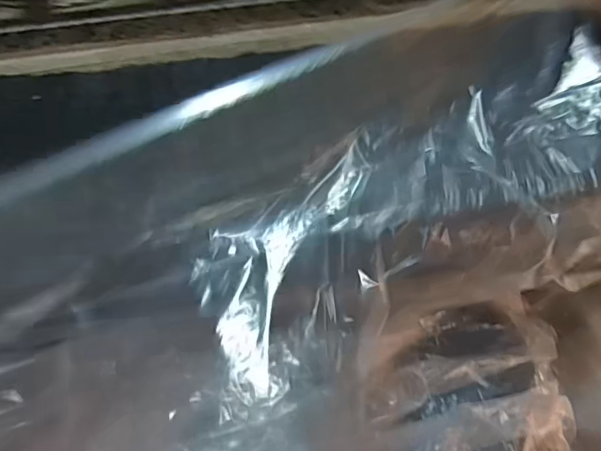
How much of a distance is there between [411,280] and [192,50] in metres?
0.307

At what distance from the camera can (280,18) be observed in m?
0.438

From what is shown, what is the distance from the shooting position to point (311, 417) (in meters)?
0.408

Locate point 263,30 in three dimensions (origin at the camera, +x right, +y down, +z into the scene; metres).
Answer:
(-0.033, -0.179, 0.441)

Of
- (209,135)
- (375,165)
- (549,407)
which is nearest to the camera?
(375,165)

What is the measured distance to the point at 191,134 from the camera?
15.19 inches

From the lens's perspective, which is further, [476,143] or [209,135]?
[209,135]

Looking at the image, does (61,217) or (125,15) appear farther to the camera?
(125,15)

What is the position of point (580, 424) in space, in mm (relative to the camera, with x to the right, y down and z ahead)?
(405, 288, 647)

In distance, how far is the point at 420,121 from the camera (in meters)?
0.371

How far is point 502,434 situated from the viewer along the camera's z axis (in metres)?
0.412

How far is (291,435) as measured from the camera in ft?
1.319

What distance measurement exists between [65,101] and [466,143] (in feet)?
1.089

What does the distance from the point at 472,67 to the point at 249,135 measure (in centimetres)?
19.0

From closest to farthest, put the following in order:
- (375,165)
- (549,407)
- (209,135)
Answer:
(375,165) < (209,135) < (549,407)

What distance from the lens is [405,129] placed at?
1.215 ft

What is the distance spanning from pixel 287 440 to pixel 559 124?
1.128 ft

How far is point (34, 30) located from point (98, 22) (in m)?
0.054

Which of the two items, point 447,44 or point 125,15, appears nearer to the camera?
point 447,44

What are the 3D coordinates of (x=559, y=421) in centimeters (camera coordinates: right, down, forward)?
(25.5, 19.2, 44.1)

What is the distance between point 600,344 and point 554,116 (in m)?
0.508

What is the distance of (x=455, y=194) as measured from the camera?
36.0 cm

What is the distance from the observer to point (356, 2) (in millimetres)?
438
